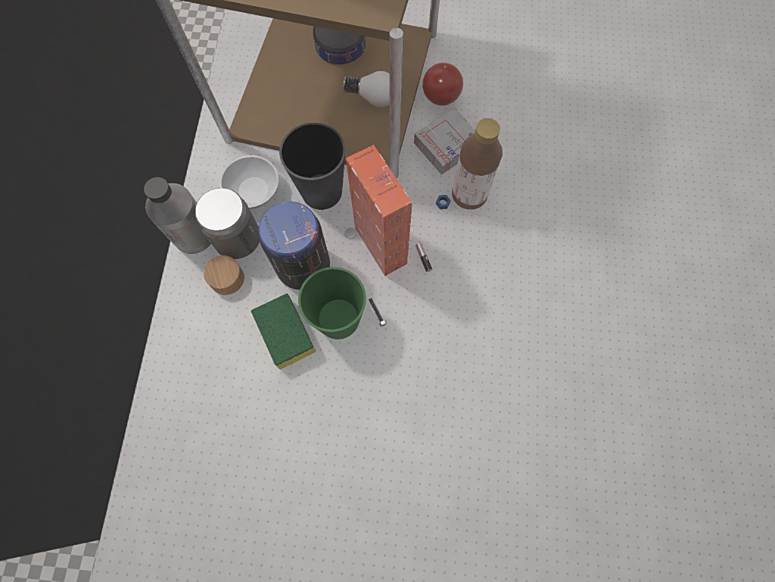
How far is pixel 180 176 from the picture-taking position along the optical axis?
1.608m

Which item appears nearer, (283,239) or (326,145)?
(283,239)

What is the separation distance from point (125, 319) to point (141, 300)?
9.0 centimetres

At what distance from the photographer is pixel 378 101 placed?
0.854 metres

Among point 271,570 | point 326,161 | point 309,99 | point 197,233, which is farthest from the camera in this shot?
point 309,99

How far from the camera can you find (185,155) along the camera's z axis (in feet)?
5.354

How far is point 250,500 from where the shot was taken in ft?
2.333

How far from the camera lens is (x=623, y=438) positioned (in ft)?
2.410

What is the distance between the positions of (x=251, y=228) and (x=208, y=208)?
0.212 ft

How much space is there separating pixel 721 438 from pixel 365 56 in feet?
2.558

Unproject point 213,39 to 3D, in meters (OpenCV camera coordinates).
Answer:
(-0.579, -0.832, 1.835)

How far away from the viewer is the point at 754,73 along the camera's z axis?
923mm

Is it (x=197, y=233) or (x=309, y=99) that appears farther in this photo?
(x=309, y=99)

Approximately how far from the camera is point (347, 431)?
73.8 cm

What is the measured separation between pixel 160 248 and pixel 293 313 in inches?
36.09

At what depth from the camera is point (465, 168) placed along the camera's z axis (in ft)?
2.457

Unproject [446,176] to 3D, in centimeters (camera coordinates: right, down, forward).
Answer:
(9.3, -17.9, 86.2)
